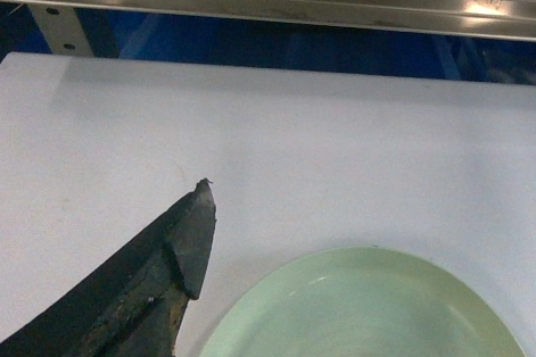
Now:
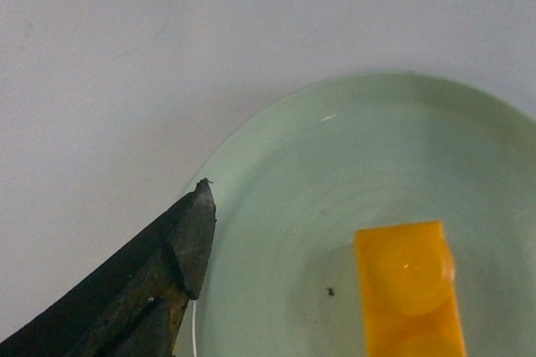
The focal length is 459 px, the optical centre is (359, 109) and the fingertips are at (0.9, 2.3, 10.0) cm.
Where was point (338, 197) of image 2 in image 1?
[320, 349]
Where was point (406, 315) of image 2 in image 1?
out of view
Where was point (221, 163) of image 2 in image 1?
[230, 321]
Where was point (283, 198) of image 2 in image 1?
[277, 351]
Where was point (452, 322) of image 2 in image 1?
out of view
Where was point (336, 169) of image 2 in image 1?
[318, 326]
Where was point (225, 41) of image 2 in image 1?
[229, 215]
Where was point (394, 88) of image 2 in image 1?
[362, 258]
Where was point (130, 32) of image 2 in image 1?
[150, 205]
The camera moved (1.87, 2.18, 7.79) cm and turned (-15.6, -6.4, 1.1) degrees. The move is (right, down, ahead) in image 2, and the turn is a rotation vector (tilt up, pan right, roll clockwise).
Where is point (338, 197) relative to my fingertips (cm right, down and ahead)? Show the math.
In image 1: (320, 349)
Lens distortion: small
Without the rotation = (320, 349) rotated by (15.6, 6.4, -1.1) degrees = (376, 206)
Parallax in x = 376 - 338 = 38 px
Pixels from centre = 376 - 359 = 17 px
Depth = (focal length * move right - pixels from centre * move ahead) / parallax = (459 * 1.87 - 17 * 7.79) / 38 = (858.33 - 132.43) / 38 = 725.9 / 38 = 19.1 cm
Right of the camera = (x - centre x) * depth / focal length = (338 - 359) * 19.1 / 459 = -0.9 cm
Down from the camera = (y - centre y) * depth / focal length = (197 - 109) * 19.1 / 459 = 3.7 cm
From the fingertips = (right, down, depth) - fingertips = (-0.9, 3.7, 19.1) - (0.9, 2.3, 10.0) = (-1.8, 1.4, 9.1) cm
Between the fingers? no
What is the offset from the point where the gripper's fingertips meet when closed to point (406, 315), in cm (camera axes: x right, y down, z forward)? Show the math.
In image 1: out of view, so can't triangulate
Estimated depth: about 13.4 cm
Right of the camera = (x - centre x) * depth / focal length = (406 - 359) * 13.4 / 459 = 1.4 cm
Down from the camera = (y - centre y) * depth / focal length = (315 - 109) * 13.4 / 459 = 6.0 cm
From the fingertips = (right, down, depth) - fingertips = (1.4, 6.0, 13.4) - (0.9, 2.3, 10.0) = (0.5, 3.7, 3.4) cm
Between the fingers? no
